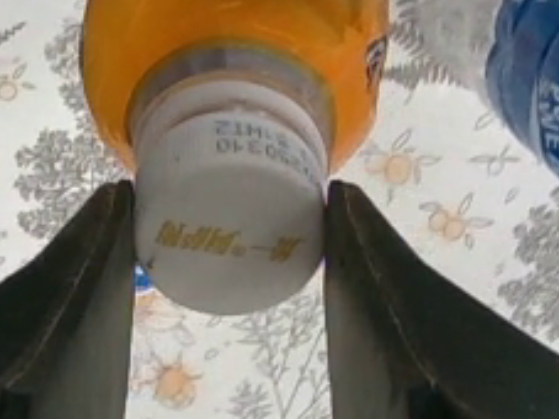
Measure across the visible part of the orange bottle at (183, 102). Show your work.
Real size ≈ 5.2 cm
Opposite edges: (82, 72), (351, 152)
Apparent size = √((351 − 82)² + (152 − 72)²) = 281 px
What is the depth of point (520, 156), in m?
0.407
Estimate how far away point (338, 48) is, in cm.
16.8
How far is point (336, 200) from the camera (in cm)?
13.1
